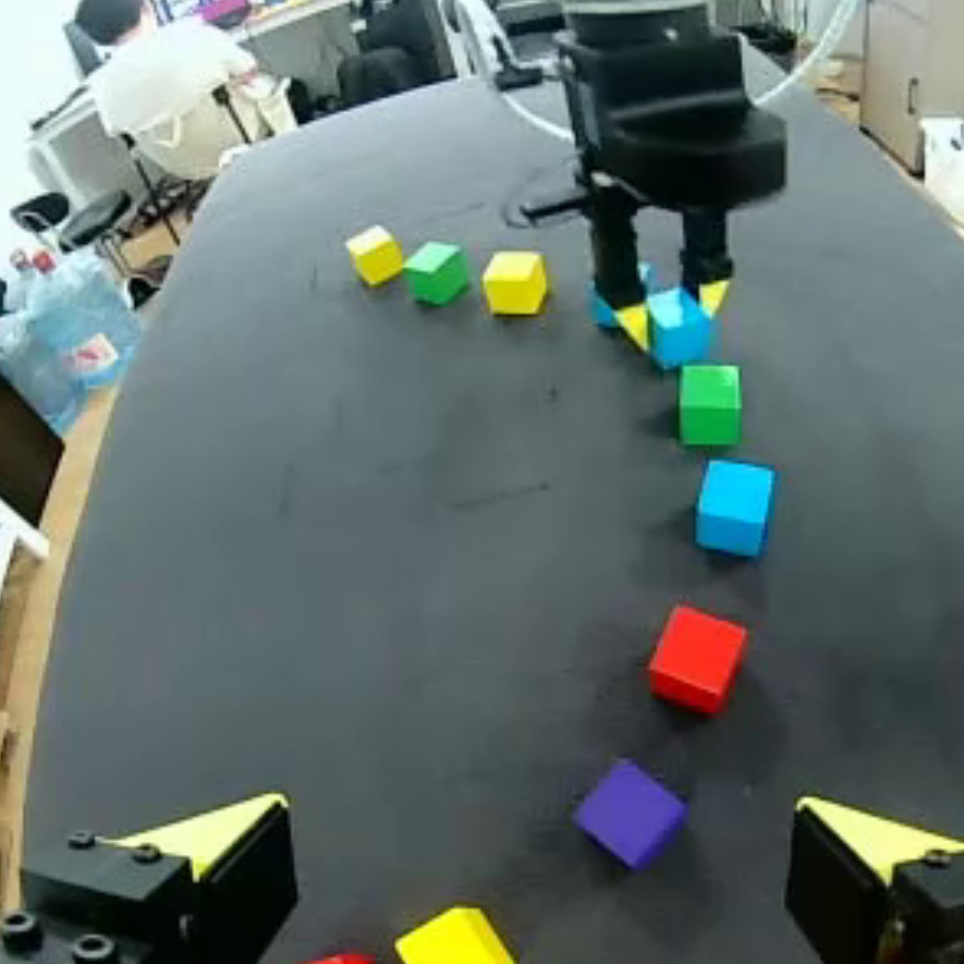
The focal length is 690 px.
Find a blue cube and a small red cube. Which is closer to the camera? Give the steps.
Blue cube: pixel (736, 495), depth ~ 29.7 cm
Small red cube: pixel (697, 648), depth ~ 26.4 cm
Compare the depths: 26.4 < 29.7
Answer: small red cube
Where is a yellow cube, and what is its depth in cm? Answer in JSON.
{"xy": [452, 952], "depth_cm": 21.9}
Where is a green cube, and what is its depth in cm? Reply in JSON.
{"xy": [707, 380], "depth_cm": 33.3}
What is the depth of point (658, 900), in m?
0.243
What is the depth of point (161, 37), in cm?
138.4
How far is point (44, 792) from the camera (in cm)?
31.0
